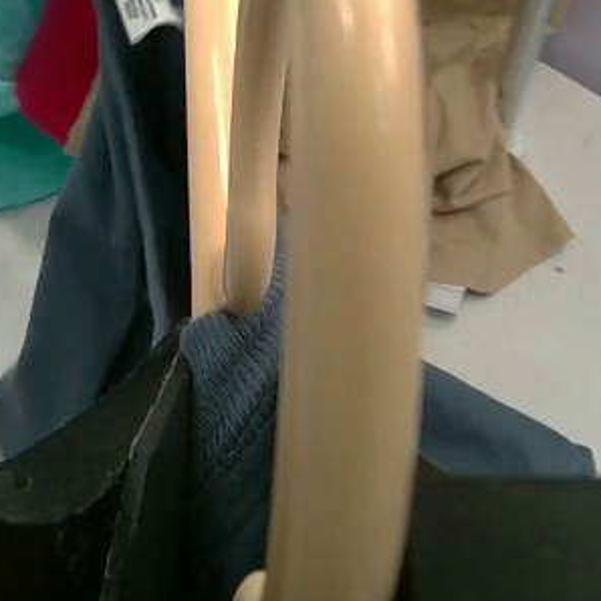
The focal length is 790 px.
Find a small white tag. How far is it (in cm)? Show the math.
Location: (144, 3)
Opposite edges: (121, 18), (170, 0)
Span in the image = √((170 - 121)² + (18 - 0)²) = 52 px
Physical span ≈ 1.6 cm
Distance from the camera = focal length × physical span / span in the image = 790 × 1.6 / 52 = 24.3 cm
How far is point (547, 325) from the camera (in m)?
0.59
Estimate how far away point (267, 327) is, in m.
0.11
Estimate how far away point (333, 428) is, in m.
0.05
